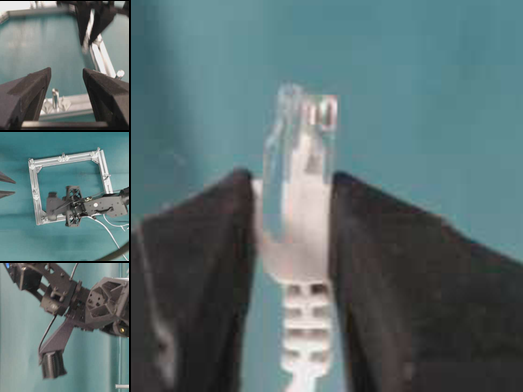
I want the one farther from the camera, the spot at pixel (431, 147) or the spot at pixel (462, 339).
1. the spot at pixel (462, 339) 2. the spot at pixel (431, 147)
Answer:
2
Which sits in front relative to the camera, the spot at pixel (518, 381) or the spot at pixel (443, 93)?
1. the spot at pixel (518, 381) 2. the spot at pixel (443, 93)
Answer:
1
What is the distance between the spot at pixel (297, 54) and the spot at pixel (462, 339), measured point to point?
1. 0.429 m 2. 0.146 m 3. 0.085 m 4. 0.250 m
Answer:
2
For this image, determine the depth of the spot at pixel (297, 54).
1. 0.441 m 2. 0.229 m 3. 0.119 m 4. 0.062 m
Answer:
2
The spot at pixel (397, 232) is it farther from camera than the spot at pixel (423, 30)?
1. Yes 2. No
Answer:
2
